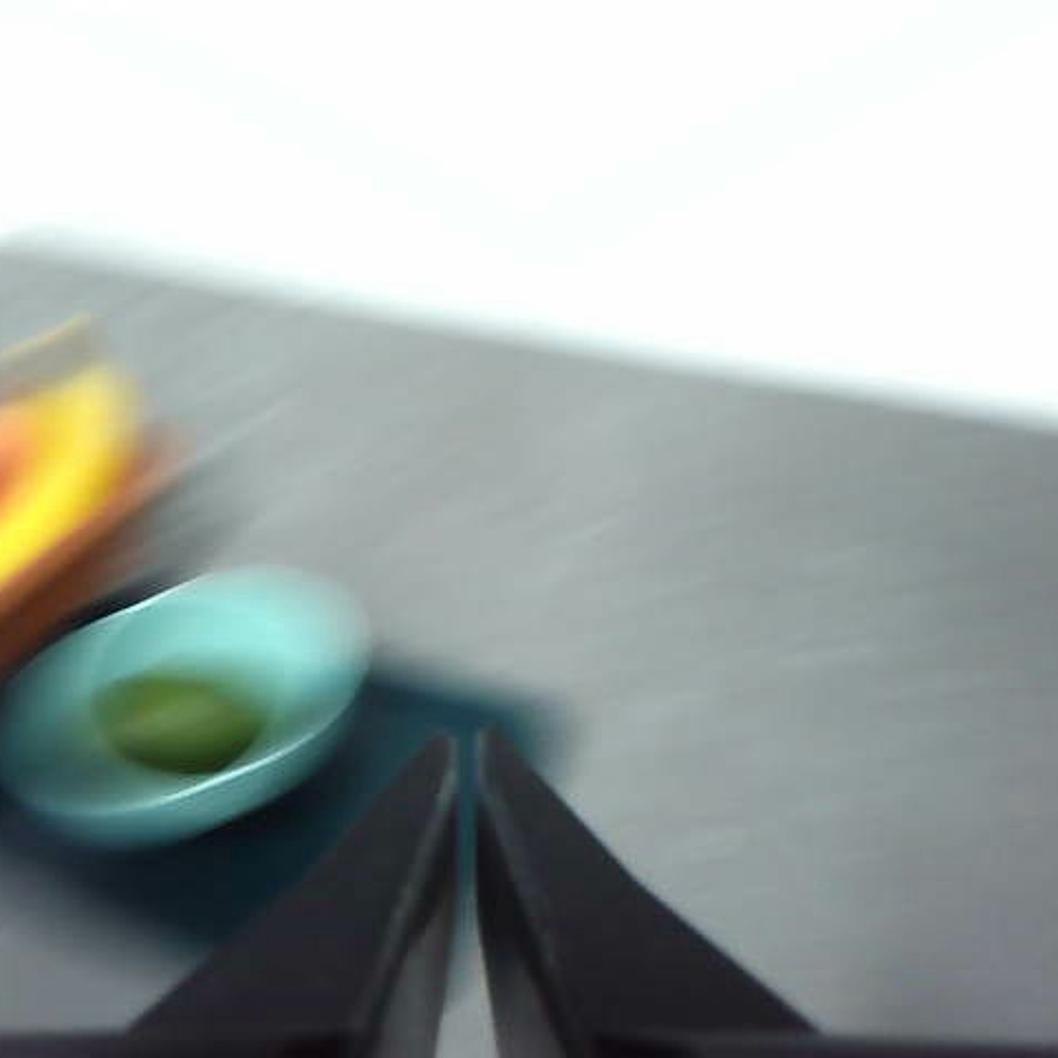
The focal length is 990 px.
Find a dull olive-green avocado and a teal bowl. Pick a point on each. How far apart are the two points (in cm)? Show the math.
Dull olive-green avocado: pixel (190, 726), depth ~ 43.7 cm
Teal bowl: pixel (274, 629), depth ~ 46.5 cm
Gap in the image plane ~ 5.0 cm
Depth gap = 46.5 - 43.7 = 2.8 cm
Straight-line distance = sqrt(gap in the image plane**2 + depth gap**2) = sqrt(5.0**2 + 2.8**2) = 5.7 cm
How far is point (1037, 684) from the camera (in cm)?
47.6
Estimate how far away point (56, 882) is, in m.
0.407
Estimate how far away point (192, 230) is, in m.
0.859
